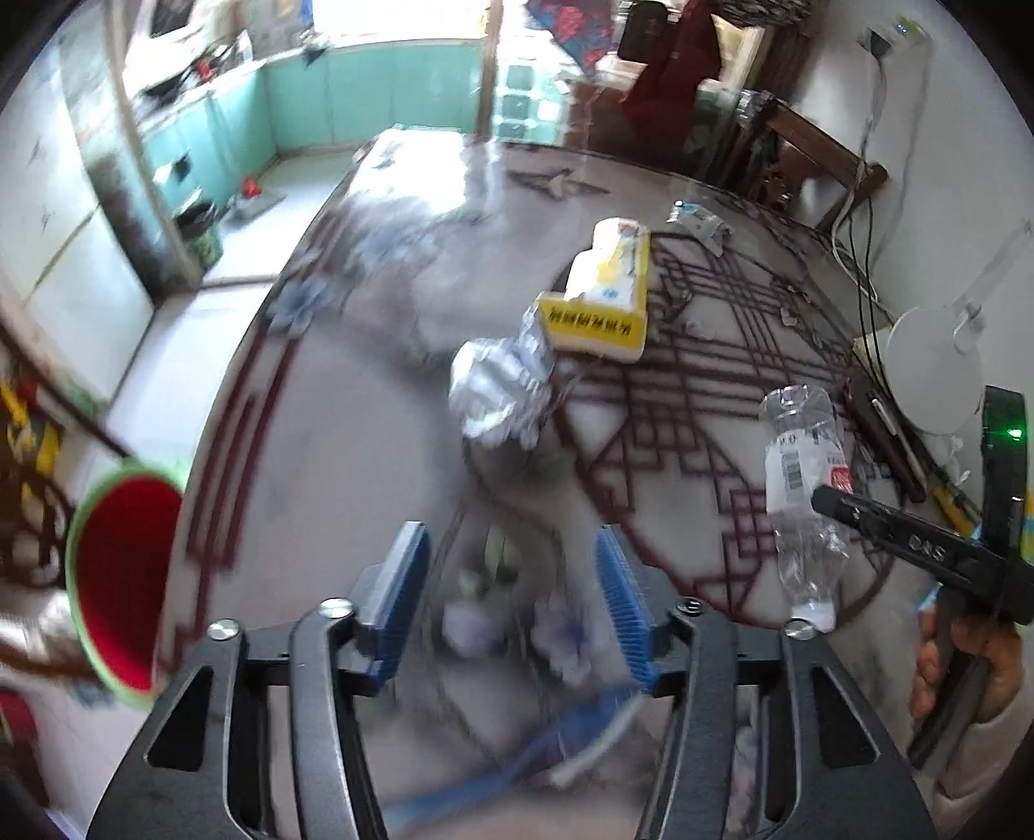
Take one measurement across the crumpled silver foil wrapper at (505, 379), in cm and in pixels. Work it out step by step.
Actual size ≈ 5.4 cm
Edge pixels: (450, 376), (549, 383)
Apparent size = √((549 - 450)² + (383 - 376)²) = 99 px
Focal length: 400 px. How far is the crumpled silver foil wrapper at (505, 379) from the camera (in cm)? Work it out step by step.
Distance from the camera = focal length × actual size / apparent size = 400 × 5.4 / 99 = 21.8 cm
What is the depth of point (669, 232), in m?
0.399
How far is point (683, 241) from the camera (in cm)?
39.4
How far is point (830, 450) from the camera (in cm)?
20.3
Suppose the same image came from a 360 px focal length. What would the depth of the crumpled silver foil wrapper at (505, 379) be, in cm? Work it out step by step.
Distance from the camera = focal length × actual size / apparent size = 360 × 5.4 / 99 = 19.6 cm
